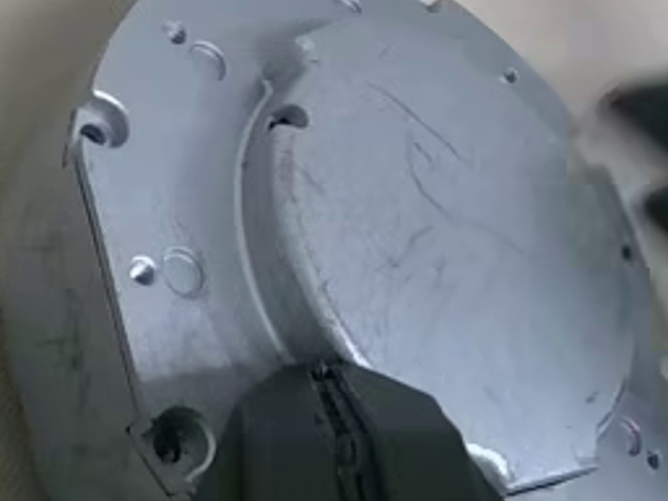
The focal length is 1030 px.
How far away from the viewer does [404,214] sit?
11.8 cm

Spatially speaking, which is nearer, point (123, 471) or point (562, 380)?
point (123, 471)

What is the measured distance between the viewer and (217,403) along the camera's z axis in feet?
0.323

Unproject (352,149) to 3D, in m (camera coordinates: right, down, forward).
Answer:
(0.002, -0.011, 0.118)

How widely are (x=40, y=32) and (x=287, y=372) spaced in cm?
7.1

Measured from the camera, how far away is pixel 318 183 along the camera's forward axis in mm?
112

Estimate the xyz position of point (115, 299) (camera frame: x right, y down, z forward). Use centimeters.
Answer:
(-2.1, 0.5, 9.7)

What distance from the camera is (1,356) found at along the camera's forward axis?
0.118m

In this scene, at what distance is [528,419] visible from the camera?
11.7 centimetres

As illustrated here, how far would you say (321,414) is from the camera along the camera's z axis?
0.279 ft

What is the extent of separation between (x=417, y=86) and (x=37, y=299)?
5.3 cm

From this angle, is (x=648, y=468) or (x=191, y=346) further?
(x=648, y=468)

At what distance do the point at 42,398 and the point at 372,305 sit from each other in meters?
0.038

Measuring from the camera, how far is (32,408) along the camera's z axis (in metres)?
0.114

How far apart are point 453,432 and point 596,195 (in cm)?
7.1

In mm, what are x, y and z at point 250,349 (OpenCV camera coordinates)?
(-9, 10, 103)

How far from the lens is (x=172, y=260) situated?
0.102 m

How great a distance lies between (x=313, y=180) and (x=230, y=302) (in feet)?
0.056

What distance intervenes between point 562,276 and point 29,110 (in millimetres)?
73

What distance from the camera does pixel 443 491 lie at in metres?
0.071

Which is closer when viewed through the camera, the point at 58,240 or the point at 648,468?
the point at 58,240
